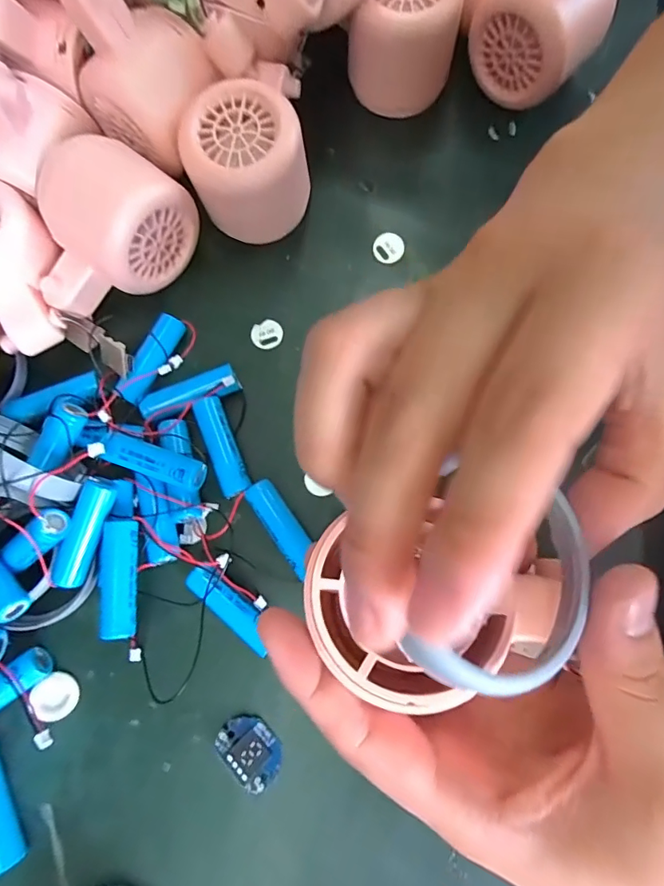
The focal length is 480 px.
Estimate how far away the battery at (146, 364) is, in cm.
24.2
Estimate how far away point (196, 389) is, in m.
0.231
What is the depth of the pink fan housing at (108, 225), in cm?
23.6
